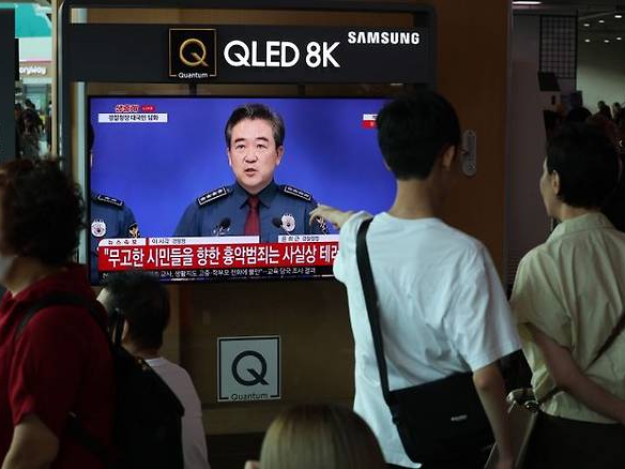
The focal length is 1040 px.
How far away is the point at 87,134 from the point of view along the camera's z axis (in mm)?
4033

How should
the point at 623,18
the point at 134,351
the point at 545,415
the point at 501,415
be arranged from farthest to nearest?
the point at 623,18, the point at 134,351, the point at 545,415, the point at 501,415

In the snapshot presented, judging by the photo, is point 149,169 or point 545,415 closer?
point 545,415

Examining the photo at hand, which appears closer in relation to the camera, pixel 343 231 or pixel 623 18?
pixel 343 231

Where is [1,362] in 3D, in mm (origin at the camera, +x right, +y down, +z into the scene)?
(-560, 230, 1886)

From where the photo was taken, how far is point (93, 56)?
13.0 feet

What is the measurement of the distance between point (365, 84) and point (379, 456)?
2.97 m

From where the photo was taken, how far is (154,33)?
4010 mm

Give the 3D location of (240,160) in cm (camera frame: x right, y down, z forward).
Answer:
(-29, -30, 418)

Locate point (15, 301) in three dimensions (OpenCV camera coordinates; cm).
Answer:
(-55, 12, 193)

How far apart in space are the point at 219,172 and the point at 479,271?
233 cm

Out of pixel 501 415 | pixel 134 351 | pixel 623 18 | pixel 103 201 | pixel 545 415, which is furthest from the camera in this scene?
pixel 623 18

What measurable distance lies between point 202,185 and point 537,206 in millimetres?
2123

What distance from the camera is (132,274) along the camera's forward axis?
2962mm

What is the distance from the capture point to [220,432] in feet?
15.0

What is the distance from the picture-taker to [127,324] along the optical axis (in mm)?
2874

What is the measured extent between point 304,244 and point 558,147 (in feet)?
6.52

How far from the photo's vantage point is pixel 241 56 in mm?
4073

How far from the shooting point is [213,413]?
4.56 metres

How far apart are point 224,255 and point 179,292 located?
49cm

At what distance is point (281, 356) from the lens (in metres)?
4.67

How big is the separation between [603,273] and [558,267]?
0.10 m

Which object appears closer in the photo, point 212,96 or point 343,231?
point 343,231
